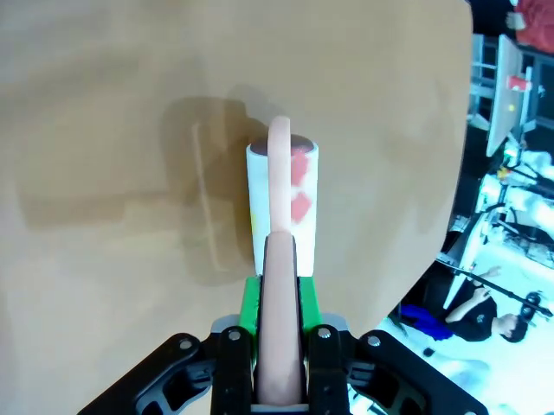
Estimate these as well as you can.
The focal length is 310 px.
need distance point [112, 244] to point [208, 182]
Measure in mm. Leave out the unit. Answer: 68
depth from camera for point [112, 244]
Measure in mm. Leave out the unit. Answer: 157
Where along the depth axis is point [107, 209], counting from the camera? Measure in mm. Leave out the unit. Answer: 149
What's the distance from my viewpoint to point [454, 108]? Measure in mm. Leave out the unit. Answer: 476
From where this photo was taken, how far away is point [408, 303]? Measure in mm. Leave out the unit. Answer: 2144
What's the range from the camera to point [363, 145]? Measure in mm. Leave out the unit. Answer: 295
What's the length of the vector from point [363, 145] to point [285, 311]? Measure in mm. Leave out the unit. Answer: 220
